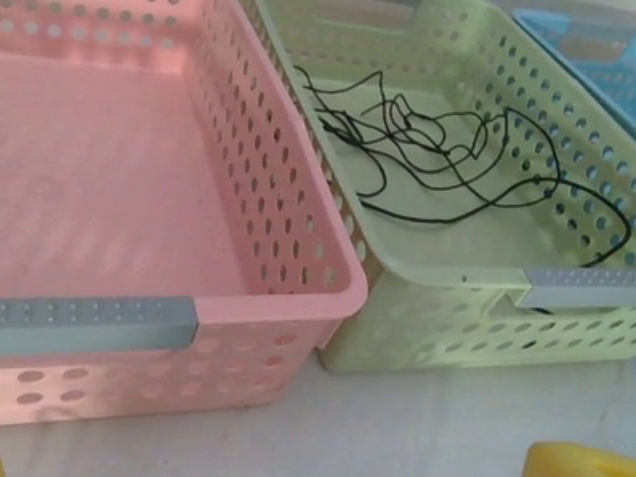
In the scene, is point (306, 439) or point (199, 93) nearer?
point (306, 439)

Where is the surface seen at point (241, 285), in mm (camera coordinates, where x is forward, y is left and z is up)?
(312, 39, -24)

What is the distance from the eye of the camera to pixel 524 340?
31.3 centimetres

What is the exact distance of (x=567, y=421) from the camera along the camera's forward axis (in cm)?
32.4

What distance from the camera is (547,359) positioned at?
1.112 feet

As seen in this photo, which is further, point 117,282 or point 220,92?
point 220,92

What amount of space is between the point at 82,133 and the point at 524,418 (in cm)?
28.2

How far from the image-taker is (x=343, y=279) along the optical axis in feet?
0.75

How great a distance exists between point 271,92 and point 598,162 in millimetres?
216

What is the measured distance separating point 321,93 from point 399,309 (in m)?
0.26

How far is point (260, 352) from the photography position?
0.762ft

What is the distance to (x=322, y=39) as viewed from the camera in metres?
0.47

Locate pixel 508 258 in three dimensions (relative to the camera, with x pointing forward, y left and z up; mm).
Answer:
(401, -116, -12)

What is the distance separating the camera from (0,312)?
16.5 centimetres

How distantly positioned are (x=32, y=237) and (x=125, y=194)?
58 millimetres

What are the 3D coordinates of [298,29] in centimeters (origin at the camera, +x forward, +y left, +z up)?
(45.6, 1.5, 15.1)

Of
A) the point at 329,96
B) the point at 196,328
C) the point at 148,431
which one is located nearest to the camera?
the point at 196,328

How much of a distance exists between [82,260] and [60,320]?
12.7 cm

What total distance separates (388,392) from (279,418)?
58 millimetres

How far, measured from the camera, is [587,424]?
32.6cm

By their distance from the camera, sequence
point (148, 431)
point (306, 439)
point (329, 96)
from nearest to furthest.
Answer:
point (148, 431), point (306, 439), point (329, 96)

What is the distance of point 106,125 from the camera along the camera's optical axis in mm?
369
